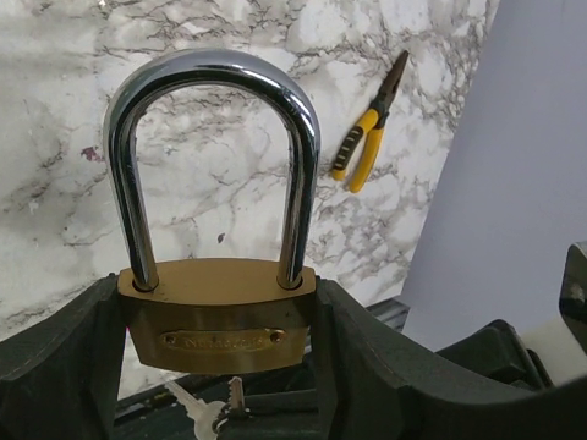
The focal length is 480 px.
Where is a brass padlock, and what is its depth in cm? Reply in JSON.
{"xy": [213, 320], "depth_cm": 13.7}
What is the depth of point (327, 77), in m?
0.45
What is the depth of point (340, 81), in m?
0.46
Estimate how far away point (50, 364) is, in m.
0.08
